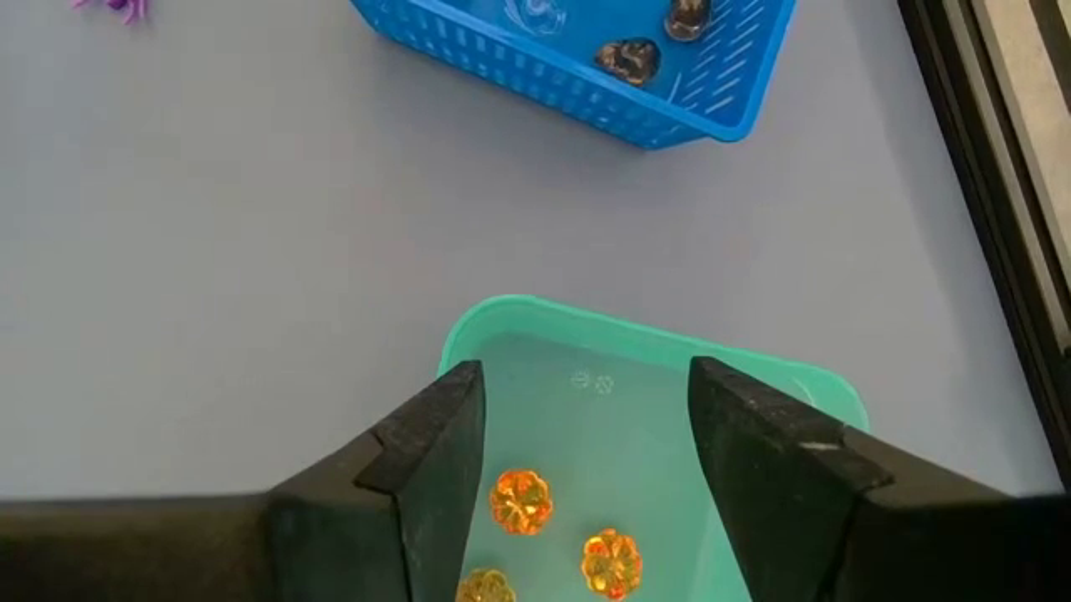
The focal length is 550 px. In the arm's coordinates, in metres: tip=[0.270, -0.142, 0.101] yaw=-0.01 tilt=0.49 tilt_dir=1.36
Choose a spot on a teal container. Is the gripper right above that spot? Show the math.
Teal container: at (586, 370)
Spot straight below the gripper: (532, 383)
Offset right in the picture ≈ 0.022 m
Offset up in the picture ≈ 0.005 m
Picture right, in the arm's axes = (cos(yaw), sin(yaw)) = (cos(-0.01), sin(-0.01)) = (1.000, -0.010)
Picture up, in the arm's axes = (-sin(yaw), cos(yaw)) = (0.010, 1.000)
Move = offset right * picture right + offset up * picture up = 0.022 * (1.000, -0.010) + 0.005 * (0.010, 1.000) = (0.022, 0.005) m
Target = tip + move = (0.270, -0.142) + (0.022, 0.005) = (0.292, -0.137) m
Distance to move = sqrt(0.022^2 + 0.005^2) = 0.023 m
Lined up (within 0.02 m)? 0.023 >= 0.02, so no
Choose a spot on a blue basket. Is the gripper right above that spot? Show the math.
Blue basket: at (522, 42)
Spot straight below the gripper: (532, 383)
Offset right in the picture ≈ -0.009 m
Offset up in the picture ≈ 0.103 m
Picture right, in the arm's axes = (cos(yaw), sin(yaw)) = (cos(-0.01), sin(-0.01)) = (1.000, -0.010)
Picture up, in the arm's axes = (-sin(yaw), cos(yaw)) = (0.010, 1.000)
Move = offset right * picture right + offset up * picture up = -0.009 * (1.000, -0.010) + 0.103 * (0.010, 1.000) = (-0.008, 0.103) m
Target = tip + move = (0.270, -0.142) + (-0.008, 0.103) = (0.262, -0.039) m
Distance to move = sqrt((-0.008)^2 + 0.103^2) = 0.103 m
Lined up (within 0.02 m)? 0.103 >= 0.02, so no
